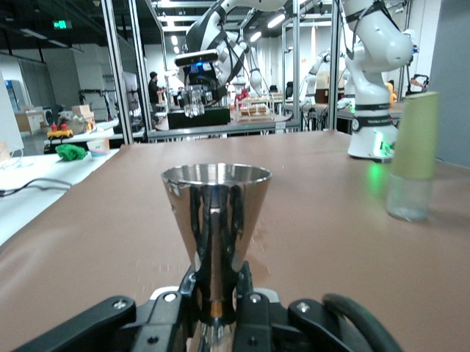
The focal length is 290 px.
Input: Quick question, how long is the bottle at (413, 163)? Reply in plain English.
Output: It comes to about 23.7 cm.
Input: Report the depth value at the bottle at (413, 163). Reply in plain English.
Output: Depth: 51.9 cm.
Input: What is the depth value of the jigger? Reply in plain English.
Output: Estimated at 10.1 cm.
